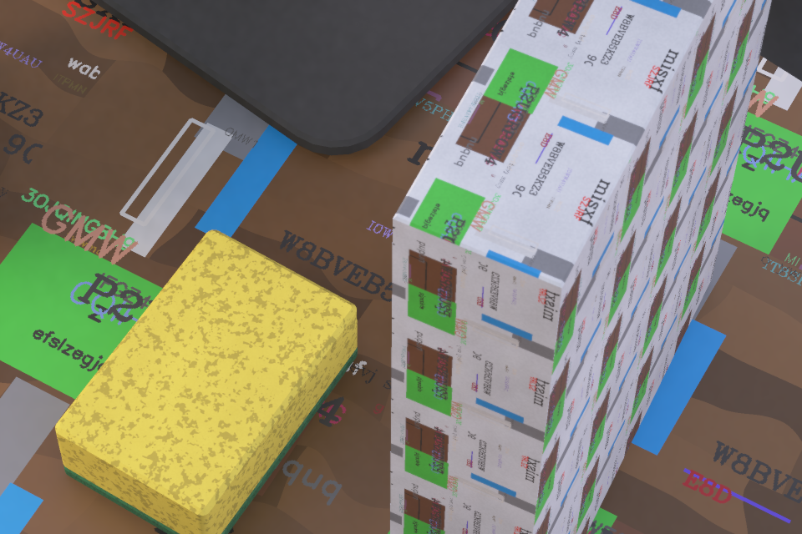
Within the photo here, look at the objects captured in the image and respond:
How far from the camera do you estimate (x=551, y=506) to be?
2.851ft

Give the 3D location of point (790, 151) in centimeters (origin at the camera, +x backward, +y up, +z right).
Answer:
(-108.6, 4.9, 16.6)

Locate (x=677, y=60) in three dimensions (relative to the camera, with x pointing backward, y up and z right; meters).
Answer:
(-0.756, 0.061, 0.082)

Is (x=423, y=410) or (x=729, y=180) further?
(x=729, y=180)

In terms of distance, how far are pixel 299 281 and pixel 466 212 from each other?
0.286 meters

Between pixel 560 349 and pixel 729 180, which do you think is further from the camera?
pixel 729 180

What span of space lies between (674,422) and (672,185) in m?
0.198

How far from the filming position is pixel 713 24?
787 mm

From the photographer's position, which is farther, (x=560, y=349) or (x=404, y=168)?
(x=404, y=168)

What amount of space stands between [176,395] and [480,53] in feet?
0.753

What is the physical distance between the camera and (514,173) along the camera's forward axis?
2.410 ft

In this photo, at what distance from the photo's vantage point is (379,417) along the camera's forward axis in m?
1.018

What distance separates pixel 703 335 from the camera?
3.407ft

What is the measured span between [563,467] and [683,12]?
17.5 centimetres

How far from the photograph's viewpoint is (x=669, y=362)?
1.027 metres

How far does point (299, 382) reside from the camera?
0.983m

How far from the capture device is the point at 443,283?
74.4cm
